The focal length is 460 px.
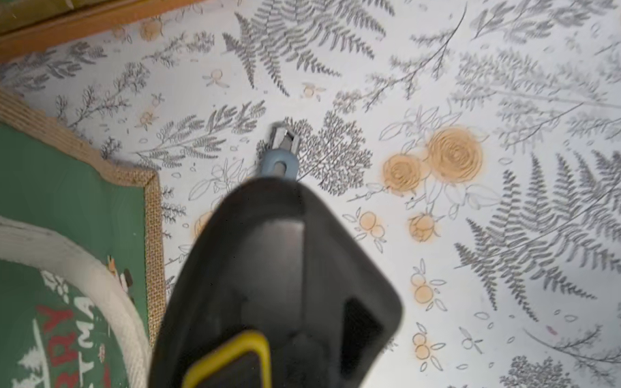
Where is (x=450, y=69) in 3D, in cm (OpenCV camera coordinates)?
(10.3, -9.0, 37.8)

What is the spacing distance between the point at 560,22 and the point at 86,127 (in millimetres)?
376

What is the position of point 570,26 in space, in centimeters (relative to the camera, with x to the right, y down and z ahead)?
(19.4, -12.2, 39.6)

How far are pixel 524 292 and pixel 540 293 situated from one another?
1.1 cm

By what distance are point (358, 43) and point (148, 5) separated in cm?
16.4

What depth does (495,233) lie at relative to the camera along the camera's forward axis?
1.191 ft

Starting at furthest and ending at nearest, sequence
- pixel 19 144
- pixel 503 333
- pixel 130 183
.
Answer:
pixel 503 333 > pixel 130 183 > pixel 19 144

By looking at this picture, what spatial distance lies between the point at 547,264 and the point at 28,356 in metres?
0.339

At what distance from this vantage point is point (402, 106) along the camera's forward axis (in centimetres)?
36.9

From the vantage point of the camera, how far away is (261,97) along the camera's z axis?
35.6 cm

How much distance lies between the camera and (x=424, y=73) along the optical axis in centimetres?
37.6

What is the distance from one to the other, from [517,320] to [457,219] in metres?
0.075

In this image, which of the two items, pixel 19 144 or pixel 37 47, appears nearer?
pixel 19 144

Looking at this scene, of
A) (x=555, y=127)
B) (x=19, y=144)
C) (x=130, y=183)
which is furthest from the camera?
(x=555, y=127)

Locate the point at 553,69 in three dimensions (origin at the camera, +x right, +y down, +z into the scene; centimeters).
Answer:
(17.9, -9.0, 38.9)

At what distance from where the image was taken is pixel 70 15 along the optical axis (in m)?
0.315

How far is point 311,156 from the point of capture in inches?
13.97

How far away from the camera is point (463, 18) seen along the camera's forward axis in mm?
386

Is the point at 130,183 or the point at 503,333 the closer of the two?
the point at 130,183

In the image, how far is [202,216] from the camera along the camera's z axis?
33.6 centimetres

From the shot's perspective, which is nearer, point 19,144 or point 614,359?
point 19,144

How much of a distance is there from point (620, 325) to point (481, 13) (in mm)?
233

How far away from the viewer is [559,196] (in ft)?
1.225
